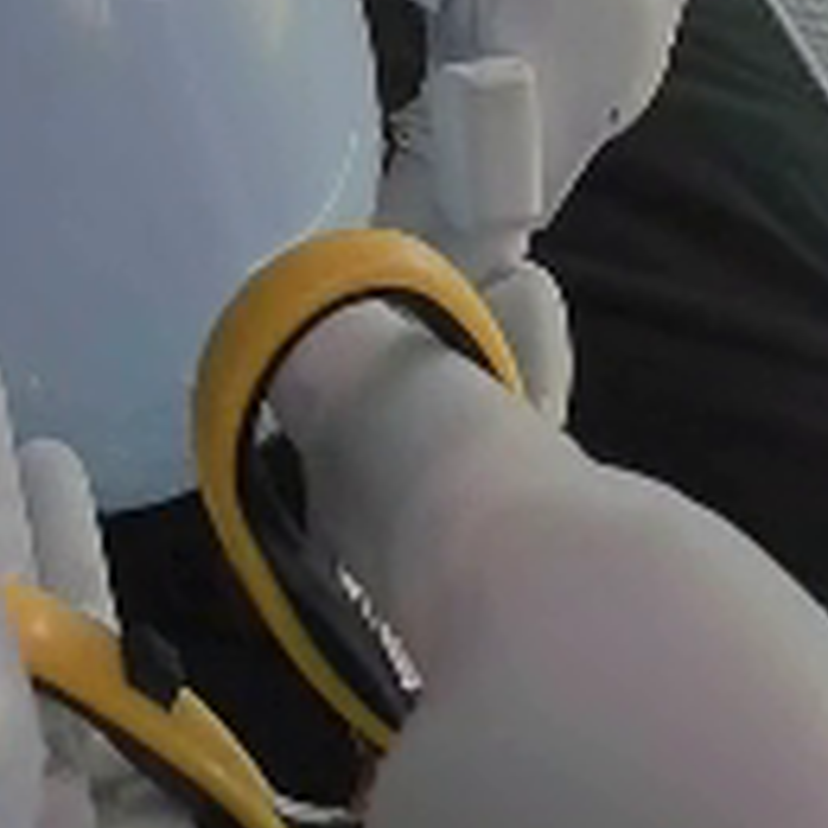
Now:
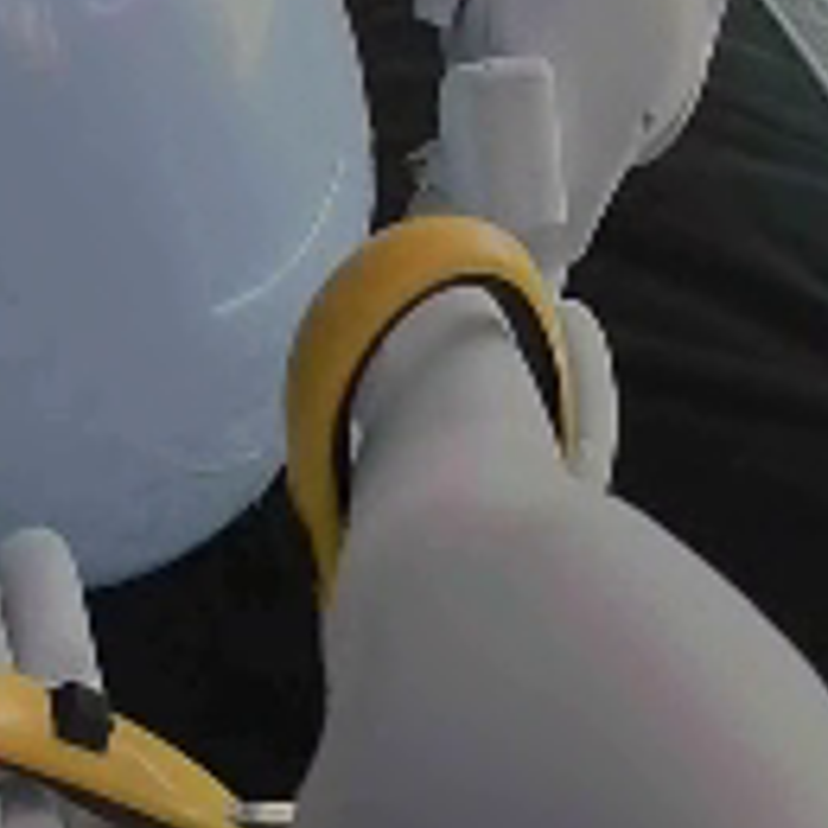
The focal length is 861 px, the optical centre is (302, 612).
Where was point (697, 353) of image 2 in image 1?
[645, 275]
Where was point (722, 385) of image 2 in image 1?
[669, 306]
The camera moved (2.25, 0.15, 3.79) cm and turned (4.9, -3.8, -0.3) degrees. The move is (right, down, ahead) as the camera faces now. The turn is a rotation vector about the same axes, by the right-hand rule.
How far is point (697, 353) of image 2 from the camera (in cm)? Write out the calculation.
In image 1: (645, 275)
Lens distortion: too large to triangulate
Depth ~ 117.5 cm
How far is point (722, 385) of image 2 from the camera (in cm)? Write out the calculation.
In image 1: (669, 306)
Lens distortion: too large to triangulate
Depth ~ 115.6 cm
